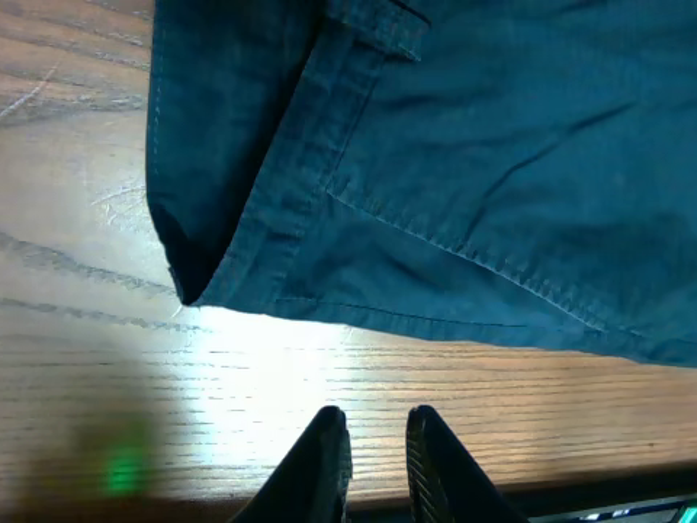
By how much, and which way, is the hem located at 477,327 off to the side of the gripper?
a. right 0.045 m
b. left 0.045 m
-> a. right 0.045 m
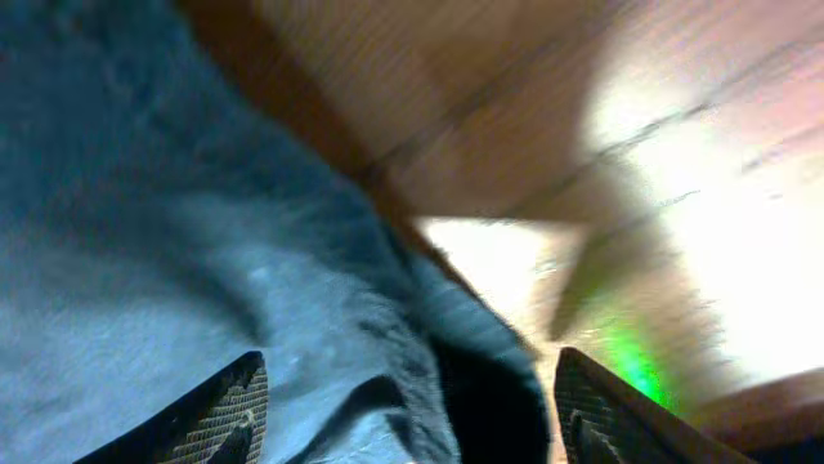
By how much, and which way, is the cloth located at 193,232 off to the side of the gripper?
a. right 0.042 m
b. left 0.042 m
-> b. left 0.042 m
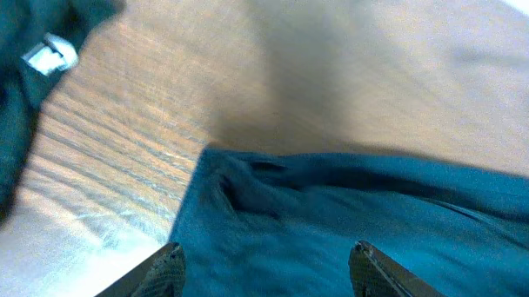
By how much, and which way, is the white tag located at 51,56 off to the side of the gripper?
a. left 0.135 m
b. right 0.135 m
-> a. left 0.135 m
